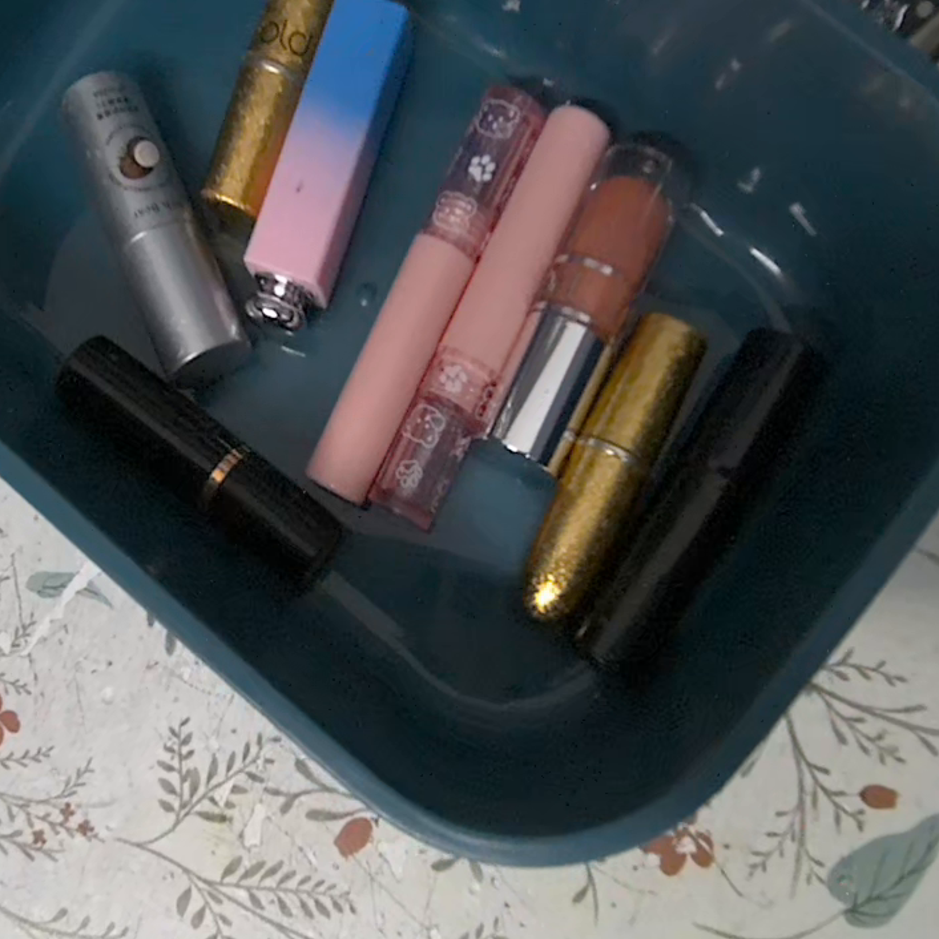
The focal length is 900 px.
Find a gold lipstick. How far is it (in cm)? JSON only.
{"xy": [624, 436], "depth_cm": 21.1}
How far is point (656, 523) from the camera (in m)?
0.211
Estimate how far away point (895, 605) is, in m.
0.222
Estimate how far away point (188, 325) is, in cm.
22.0
